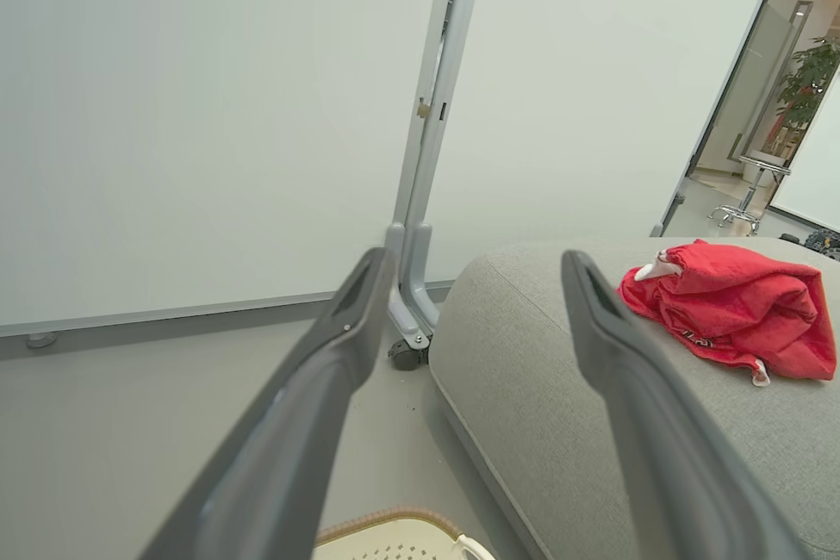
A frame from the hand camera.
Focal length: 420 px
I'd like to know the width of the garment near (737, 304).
12.8 cm
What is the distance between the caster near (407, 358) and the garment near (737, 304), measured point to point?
59.1 cm
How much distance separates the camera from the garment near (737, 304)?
45.0 cm
